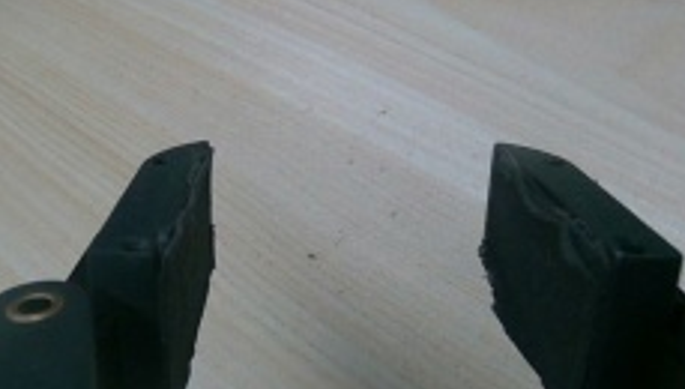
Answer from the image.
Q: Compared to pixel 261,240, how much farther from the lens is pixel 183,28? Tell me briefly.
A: About 40 millimetres further away.
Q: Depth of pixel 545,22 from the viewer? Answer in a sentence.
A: Pixel 545,22 sits about 182 millimetres away.
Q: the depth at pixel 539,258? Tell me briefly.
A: About 84 millimetres from the camera.
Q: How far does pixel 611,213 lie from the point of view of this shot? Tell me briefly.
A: Somewhere near 78 millimetres.
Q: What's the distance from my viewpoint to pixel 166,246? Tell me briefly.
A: Maybe 73 millimetres.
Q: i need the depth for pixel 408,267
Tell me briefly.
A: Maybe 153 millimetres.
